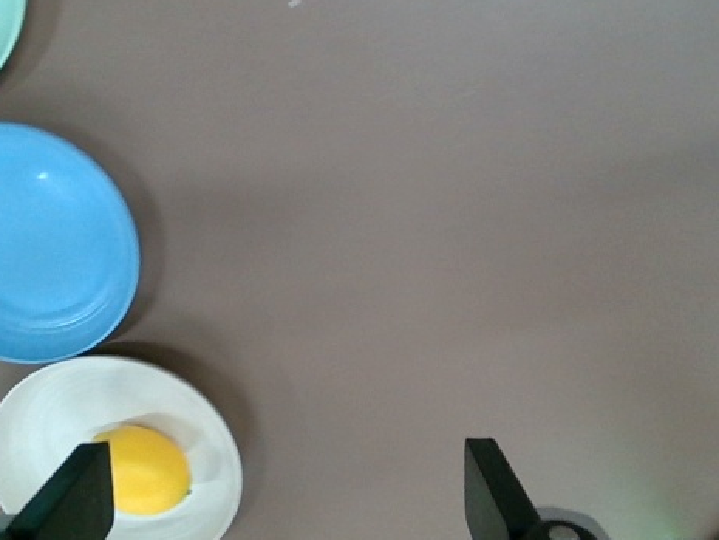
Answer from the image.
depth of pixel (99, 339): 478 mm
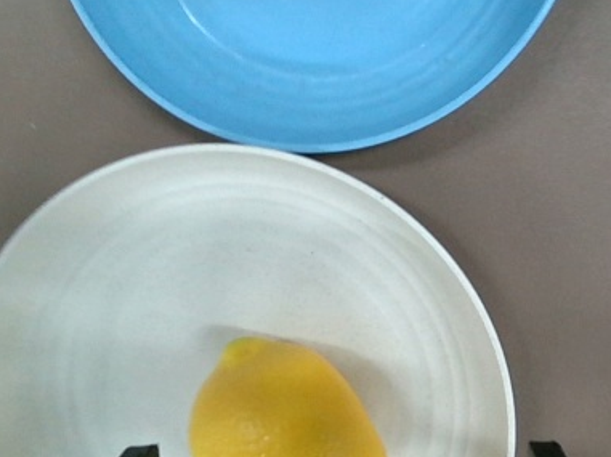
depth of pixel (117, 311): 275 mm
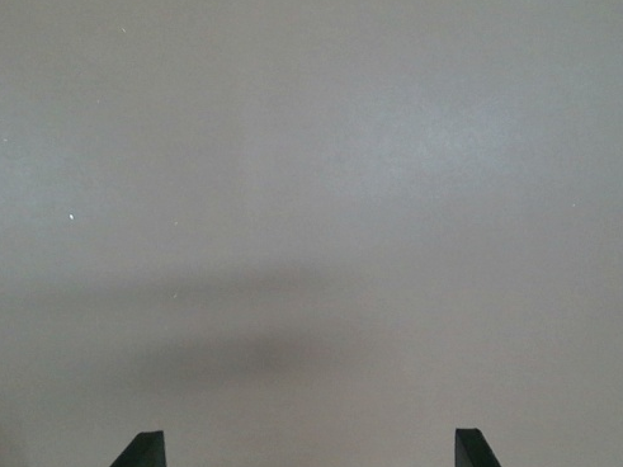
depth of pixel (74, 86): 560 mm
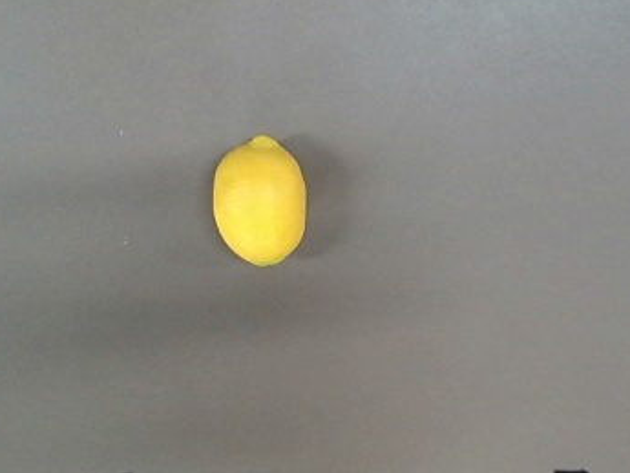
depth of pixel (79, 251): 561 mm
